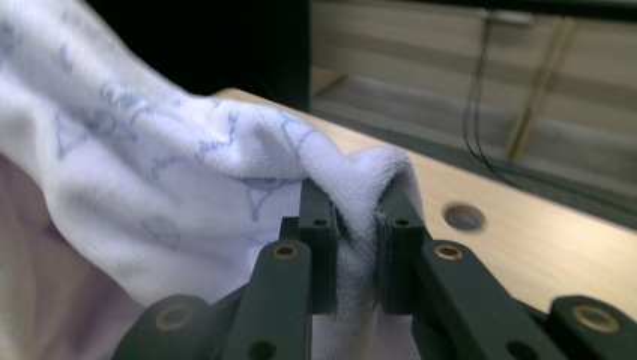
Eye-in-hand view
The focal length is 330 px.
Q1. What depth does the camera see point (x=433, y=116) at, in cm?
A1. About 171.8 cm.

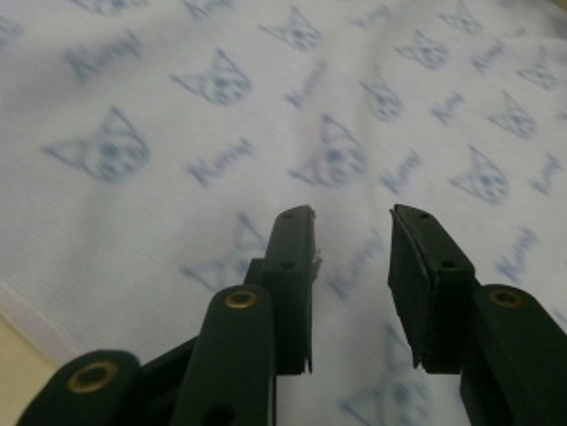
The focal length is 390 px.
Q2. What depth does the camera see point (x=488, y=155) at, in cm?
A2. About 18.2 cm.

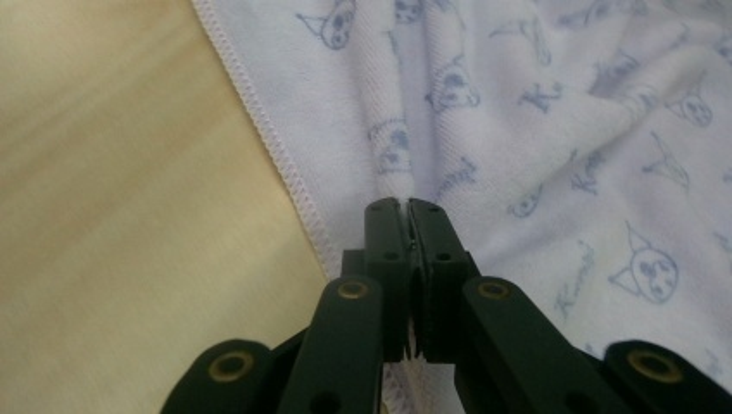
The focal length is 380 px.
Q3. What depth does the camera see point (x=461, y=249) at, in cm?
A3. About 8.1 cm.

